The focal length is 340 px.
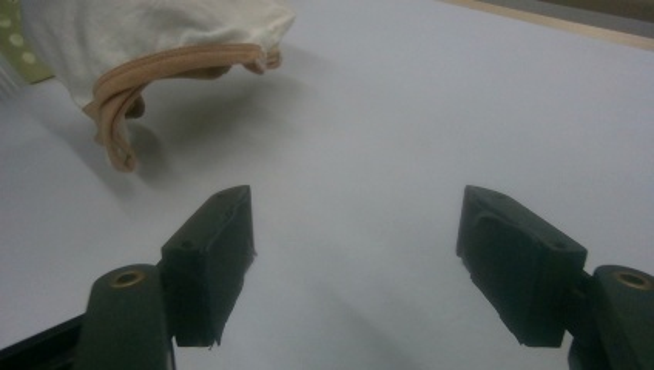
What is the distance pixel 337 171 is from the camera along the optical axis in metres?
0.21

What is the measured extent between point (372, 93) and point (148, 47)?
0.538ft

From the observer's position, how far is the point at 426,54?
0.32 metres

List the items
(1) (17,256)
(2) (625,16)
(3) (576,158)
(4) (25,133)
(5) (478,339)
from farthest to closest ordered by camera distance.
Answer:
(2) (625,16), (4) (25,133), (3) (576,158), (1) (17,256), (5) (478,339)

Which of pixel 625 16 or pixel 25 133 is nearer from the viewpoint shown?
pixel 25 133

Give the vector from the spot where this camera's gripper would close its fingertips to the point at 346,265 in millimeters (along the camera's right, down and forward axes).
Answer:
(1, 33, 52)

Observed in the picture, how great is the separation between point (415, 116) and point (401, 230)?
0.11m

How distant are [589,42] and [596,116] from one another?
0.14 m

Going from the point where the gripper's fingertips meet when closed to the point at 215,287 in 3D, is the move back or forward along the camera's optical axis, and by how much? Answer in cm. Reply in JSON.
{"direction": "back", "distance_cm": 4.0}

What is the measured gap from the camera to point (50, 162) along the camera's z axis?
0.23 meters

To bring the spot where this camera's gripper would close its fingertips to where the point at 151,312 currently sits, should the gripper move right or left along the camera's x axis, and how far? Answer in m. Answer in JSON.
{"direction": "left", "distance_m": 0.038}

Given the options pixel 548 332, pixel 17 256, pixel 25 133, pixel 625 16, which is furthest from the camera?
pixel 625 16

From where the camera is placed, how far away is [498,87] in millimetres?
276

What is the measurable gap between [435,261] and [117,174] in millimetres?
200

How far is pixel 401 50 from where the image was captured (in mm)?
328

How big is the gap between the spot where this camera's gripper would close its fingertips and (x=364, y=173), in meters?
0.10

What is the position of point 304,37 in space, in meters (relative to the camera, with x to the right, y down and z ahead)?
(-0.023, -0.156, 0.354)

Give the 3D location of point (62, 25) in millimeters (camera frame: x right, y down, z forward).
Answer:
(-146, -89, 184)

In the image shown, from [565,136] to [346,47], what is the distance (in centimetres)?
20.8

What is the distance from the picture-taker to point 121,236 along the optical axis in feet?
0.59

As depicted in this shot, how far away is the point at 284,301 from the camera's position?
0.499ft

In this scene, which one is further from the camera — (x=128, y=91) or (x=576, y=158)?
(x=576, y=158)

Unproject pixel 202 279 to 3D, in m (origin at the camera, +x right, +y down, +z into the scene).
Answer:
(-0.025, 0.019, 0.069)

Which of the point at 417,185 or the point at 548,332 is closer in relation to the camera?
the point at 548,332

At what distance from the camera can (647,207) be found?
7.21 inches

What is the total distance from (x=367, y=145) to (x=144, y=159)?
151 millimetres

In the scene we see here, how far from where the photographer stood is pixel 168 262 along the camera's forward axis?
0.07 m
